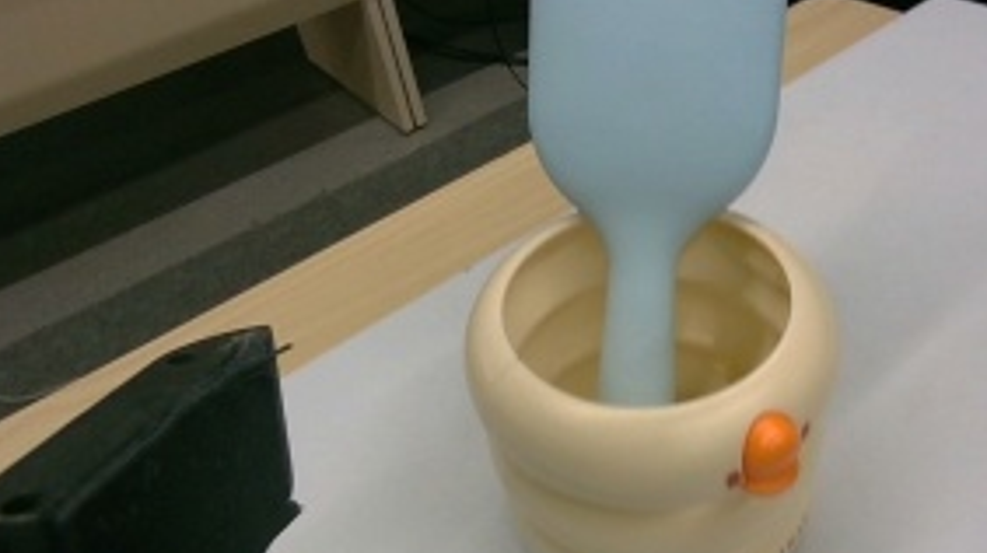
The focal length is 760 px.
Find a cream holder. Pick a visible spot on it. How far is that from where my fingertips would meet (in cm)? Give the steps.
Where the fingertips would meet: at (652, 348), depth ≈ 11.4 cm
Cream holder: at (656, 495), depth ≈ 18.6 cm
Forward = object depth - fingertip depth = 18.6 - 11.4 = 7.2 cm
Right of the fingertips ≈ 0.7 cm
Down from the fingertips ≈ 4.1 cm
Total distance = √(forward² + right² + down²) = √(7.2² + 0.7² + 4.1²) = 8.3 cm
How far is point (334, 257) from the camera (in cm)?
43.1
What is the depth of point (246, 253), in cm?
151.0
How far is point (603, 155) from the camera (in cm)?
21.5
